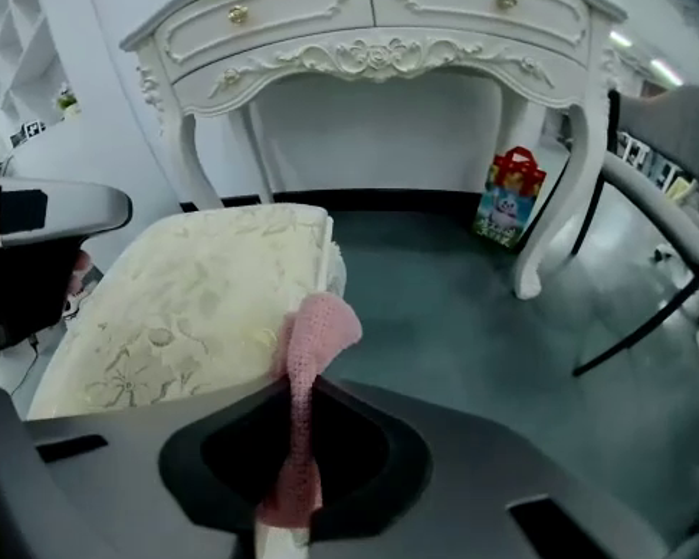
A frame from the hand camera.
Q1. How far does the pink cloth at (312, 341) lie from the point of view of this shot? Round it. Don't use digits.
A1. Ten centimetres

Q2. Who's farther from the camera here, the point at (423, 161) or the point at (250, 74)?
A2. The point at (423, 161)

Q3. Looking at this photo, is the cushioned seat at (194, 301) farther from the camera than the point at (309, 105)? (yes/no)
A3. No

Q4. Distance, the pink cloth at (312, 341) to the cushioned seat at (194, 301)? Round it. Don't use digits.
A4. Nine centimetres

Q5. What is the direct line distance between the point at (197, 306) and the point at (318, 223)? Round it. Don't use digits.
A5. Thirteen centimetres

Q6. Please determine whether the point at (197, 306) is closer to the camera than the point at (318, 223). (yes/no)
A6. Yes

